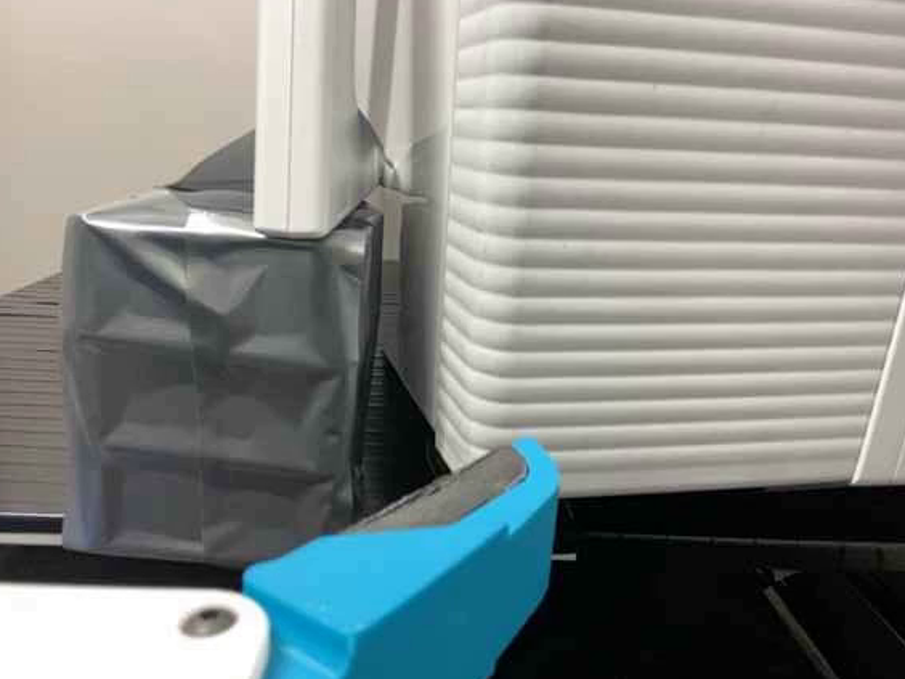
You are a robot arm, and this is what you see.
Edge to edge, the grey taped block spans 8.9 cm.
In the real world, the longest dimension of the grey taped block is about 14.4 cm.
